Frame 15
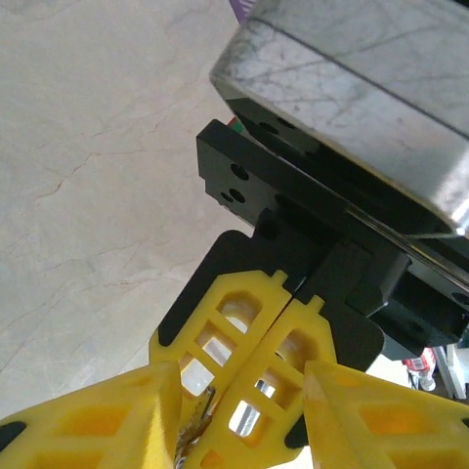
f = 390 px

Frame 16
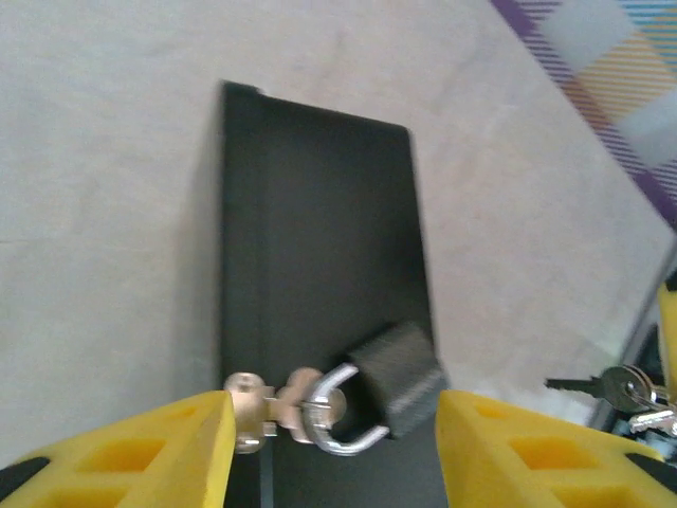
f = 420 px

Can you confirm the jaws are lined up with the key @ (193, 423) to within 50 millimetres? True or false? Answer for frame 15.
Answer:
true
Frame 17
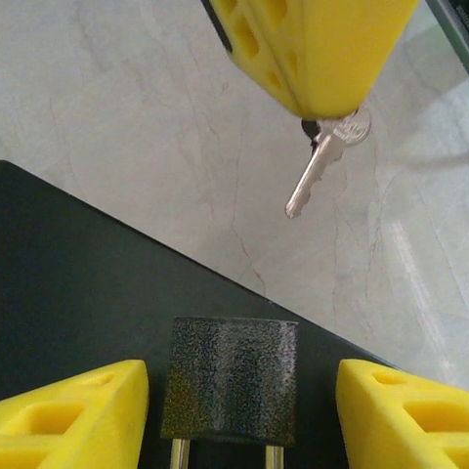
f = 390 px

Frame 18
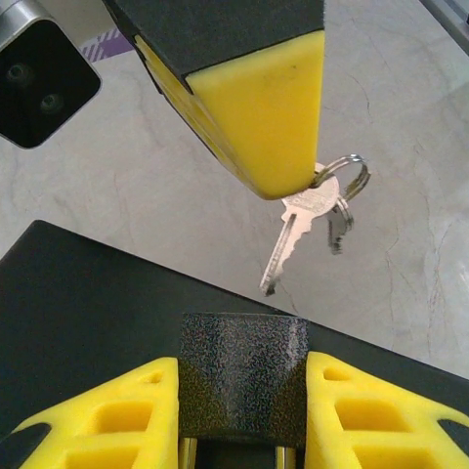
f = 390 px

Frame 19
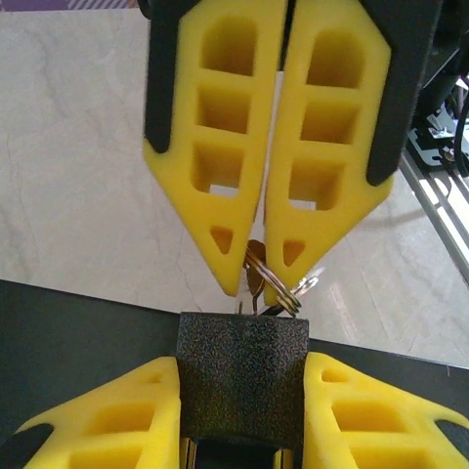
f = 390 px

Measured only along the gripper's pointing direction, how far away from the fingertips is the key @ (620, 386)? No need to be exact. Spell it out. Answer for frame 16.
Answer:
forty-two millimetres
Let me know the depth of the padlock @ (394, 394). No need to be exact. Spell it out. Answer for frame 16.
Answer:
one hundred thirty-five millimetres
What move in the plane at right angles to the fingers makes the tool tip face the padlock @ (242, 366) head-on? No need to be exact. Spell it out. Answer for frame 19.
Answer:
left by zero millimetres, then up by ten millimetres
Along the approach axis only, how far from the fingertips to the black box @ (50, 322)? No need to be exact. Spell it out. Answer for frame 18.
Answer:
twenty-eight millimetres
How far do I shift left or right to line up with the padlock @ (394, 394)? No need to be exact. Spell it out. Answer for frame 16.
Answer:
right by nineteen millimetres
